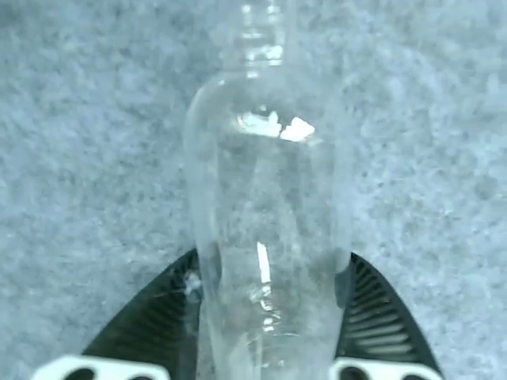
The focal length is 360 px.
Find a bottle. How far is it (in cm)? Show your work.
Location: (266, 140)
Edges: (188, 190), (350, 190)
Size in the image = 350 − 188 = 162 px
Actual size ≈ 5.1 cm
Distance from the camera = focal length × actual size / size in the image = 360 × 5.1 / 162 = 11.3 cm
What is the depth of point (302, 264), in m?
0.12
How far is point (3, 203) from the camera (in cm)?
11.3
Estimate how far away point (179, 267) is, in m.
0.11
